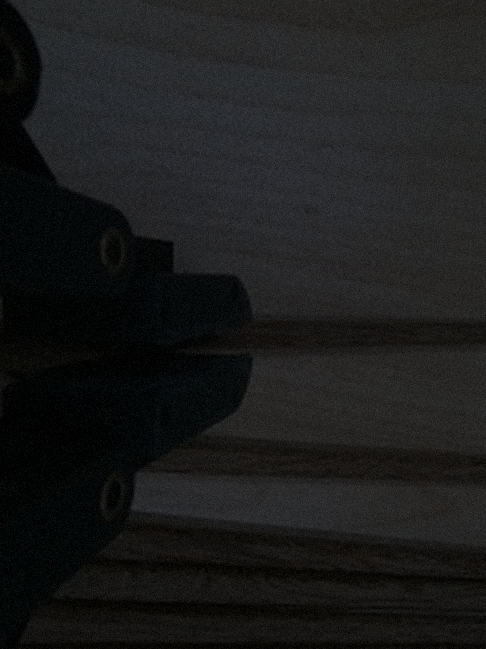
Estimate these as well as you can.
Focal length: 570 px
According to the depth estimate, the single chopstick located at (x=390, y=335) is 13 cm from the camera.
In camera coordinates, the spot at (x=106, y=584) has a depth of 10 cm.
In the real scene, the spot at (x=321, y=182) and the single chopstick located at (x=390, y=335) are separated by 4 cm, point to point.
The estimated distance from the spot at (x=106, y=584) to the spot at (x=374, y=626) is 6 cm.
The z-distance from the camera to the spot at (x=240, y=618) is 11 cm.
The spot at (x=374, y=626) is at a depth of 13 cm.
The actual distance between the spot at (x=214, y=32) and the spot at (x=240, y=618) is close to 12 cm.
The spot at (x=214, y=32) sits 12 cm from the camera.
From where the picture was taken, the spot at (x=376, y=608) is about 13 cm away.
